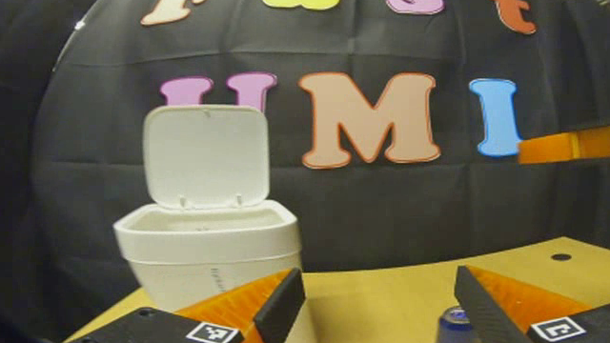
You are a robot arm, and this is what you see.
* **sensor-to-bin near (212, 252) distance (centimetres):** 28.2
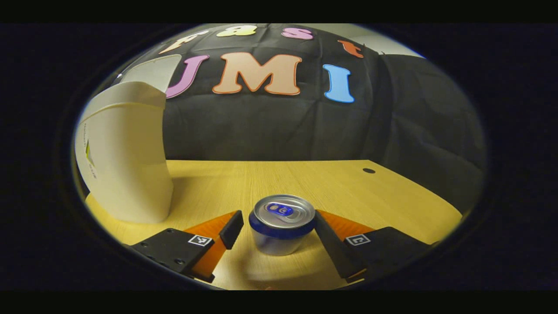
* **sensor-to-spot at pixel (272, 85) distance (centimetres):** 46.0
